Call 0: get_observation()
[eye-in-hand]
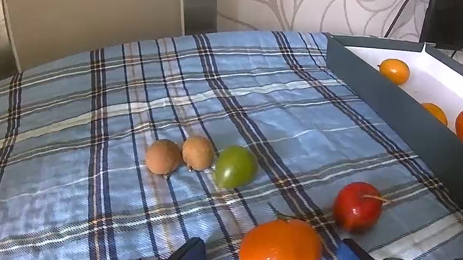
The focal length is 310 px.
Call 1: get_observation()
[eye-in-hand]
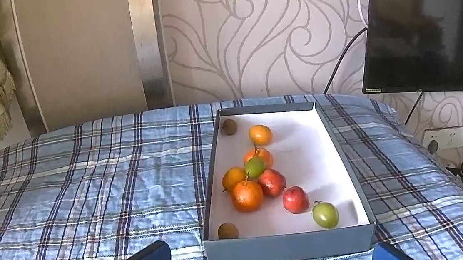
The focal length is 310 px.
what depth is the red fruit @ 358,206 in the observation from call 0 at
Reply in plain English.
Around 0.17 m.

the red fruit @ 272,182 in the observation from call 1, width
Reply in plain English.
Something like 0.03 m.

